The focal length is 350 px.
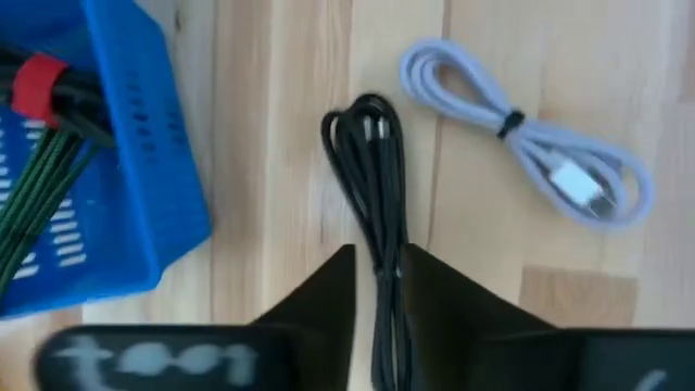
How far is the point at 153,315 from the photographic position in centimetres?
21.6

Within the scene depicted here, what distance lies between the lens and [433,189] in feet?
0.548

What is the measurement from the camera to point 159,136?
0.166 m

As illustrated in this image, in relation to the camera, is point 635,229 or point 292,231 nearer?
point 635,229

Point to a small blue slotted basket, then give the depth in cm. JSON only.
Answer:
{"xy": [98, 206], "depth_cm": 21.7}

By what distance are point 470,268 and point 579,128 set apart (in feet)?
0.253

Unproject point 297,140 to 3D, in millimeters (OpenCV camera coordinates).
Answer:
(-27, -30, 183)

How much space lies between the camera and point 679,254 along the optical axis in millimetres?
144

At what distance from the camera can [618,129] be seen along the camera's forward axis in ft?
0.477

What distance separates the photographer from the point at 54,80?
16.6 centimetres

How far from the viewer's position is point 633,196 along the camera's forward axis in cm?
14.5

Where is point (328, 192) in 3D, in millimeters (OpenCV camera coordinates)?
(-11, -3, 181)

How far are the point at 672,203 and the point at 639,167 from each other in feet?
0.070

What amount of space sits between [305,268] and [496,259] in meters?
0.095

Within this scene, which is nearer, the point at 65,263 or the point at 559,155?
the point at 559,155

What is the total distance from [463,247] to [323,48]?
4.69 inches

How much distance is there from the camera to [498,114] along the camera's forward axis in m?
0.146

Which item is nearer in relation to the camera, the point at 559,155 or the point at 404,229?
the point at 559,155
